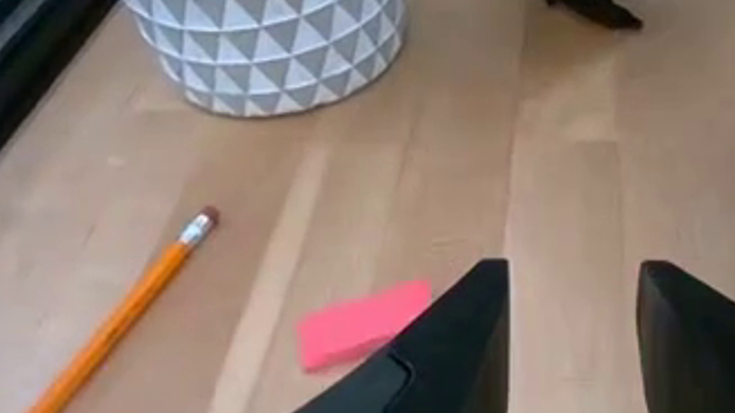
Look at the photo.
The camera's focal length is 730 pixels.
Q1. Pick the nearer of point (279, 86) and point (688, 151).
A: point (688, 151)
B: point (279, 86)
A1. A: point (688, 151)

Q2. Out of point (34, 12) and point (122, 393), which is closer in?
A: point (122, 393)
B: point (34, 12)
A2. A: point (122, 393)

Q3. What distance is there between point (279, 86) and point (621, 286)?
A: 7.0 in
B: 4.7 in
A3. A: 7.0 in

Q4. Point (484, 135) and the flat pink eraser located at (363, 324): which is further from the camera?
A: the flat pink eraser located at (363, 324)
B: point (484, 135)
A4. B: point (484, 135)

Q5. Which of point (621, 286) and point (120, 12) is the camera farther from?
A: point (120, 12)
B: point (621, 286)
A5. A: point (120, 12)

